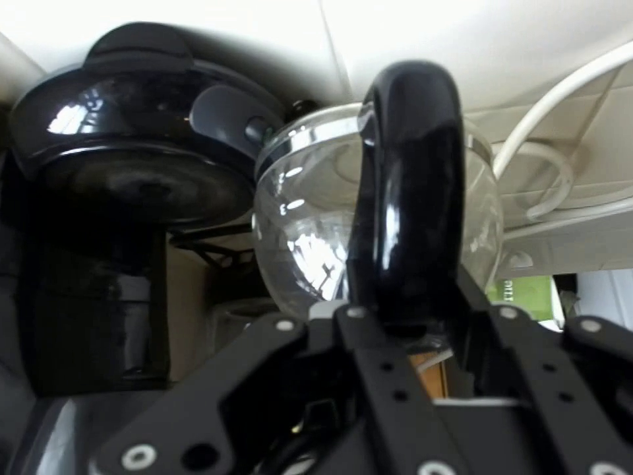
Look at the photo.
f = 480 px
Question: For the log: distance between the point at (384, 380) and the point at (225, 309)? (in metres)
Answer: 0.533 m

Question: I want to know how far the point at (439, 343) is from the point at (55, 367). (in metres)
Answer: 0.211 m

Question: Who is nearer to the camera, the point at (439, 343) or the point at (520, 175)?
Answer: The point at (439, 343)

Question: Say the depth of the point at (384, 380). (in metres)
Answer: 0.092 m

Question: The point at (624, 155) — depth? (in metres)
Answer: 0.383 m

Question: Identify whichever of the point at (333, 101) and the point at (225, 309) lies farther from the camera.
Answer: The point at (225, 309)

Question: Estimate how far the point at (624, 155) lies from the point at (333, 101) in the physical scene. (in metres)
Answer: 0.246 m

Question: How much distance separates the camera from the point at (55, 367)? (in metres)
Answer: 0.262 m

